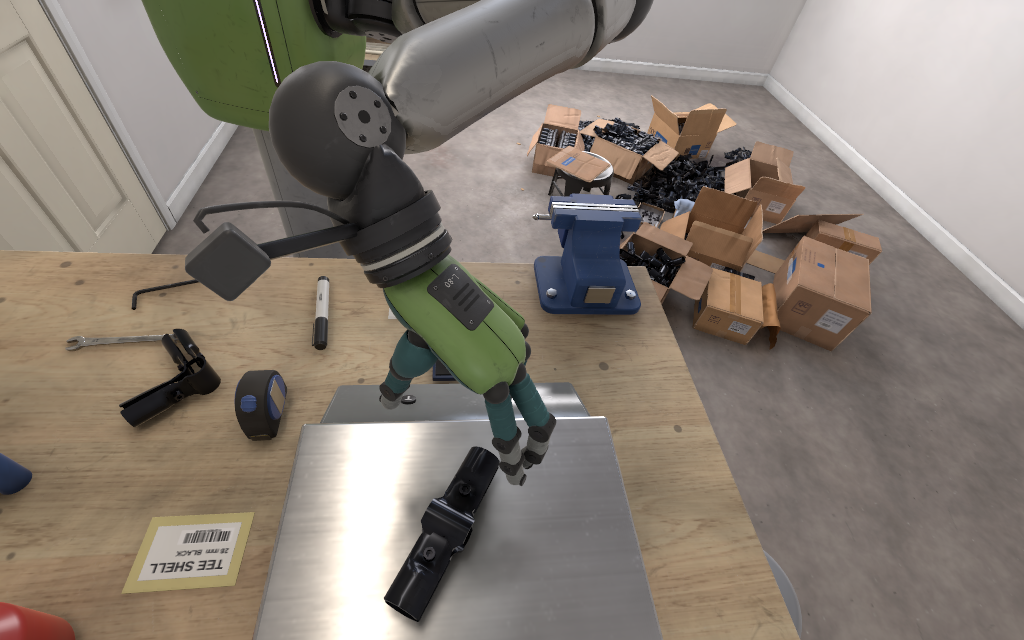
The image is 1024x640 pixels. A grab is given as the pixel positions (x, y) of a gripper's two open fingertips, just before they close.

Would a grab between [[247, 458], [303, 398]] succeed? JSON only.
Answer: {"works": false, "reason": "misses"}

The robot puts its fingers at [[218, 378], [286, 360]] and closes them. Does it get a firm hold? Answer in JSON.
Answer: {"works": false, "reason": "misses"}

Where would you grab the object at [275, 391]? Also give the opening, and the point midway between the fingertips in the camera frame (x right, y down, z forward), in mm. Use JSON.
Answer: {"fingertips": [[226, 393], [295, 408]], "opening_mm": 85, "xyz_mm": [-296, 95, 538]}

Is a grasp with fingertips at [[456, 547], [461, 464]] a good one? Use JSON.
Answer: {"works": false, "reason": "too_narrow"}

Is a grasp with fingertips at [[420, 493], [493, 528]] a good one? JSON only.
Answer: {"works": true}

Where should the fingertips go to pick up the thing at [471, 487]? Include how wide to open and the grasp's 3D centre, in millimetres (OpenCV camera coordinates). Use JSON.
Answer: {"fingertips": [[417, 512], [479, 544]], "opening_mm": 62, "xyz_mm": [-56, 182, 397]}

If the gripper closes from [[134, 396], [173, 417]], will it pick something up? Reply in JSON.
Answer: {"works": true}

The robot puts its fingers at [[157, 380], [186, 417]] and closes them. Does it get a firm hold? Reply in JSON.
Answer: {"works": true}

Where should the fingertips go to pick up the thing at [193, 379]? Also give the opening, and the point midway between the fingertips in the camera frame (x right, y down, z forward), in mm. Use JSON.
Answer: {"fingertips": [[154, 380], [197, 410]], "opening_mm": 77, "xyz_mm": [-413, 93, 559]}

